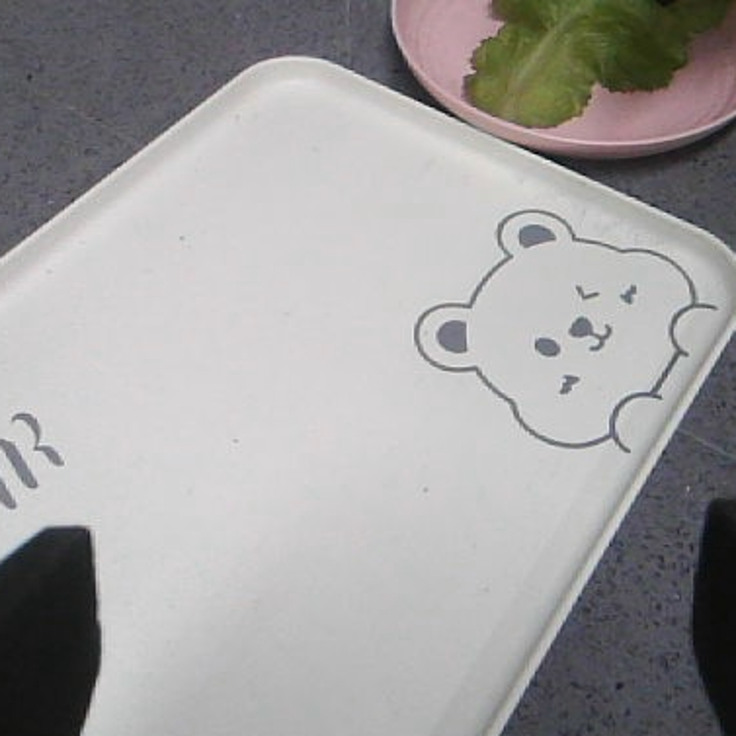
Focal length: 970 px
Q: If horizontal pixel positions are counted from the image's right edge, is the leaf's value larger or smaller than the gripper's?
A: smaller
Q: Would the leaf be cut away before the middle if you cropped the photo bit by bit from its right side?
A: yes
